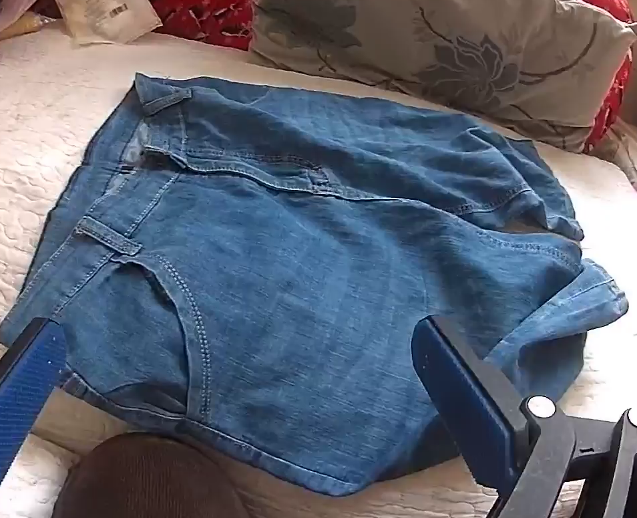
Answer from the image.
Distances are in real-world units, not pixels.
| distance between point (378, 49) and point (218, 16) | 12 inches |
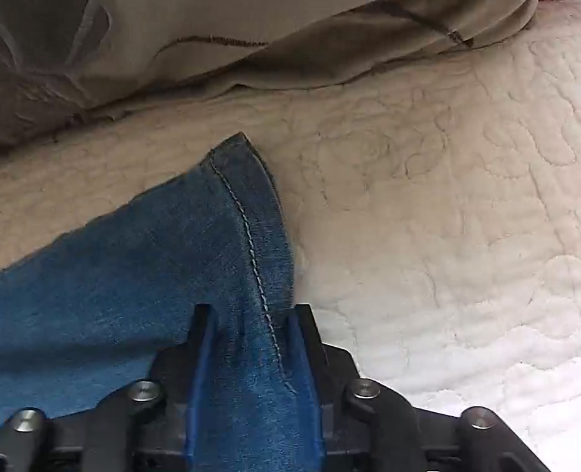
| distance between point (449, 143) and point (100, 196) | 6 inches |
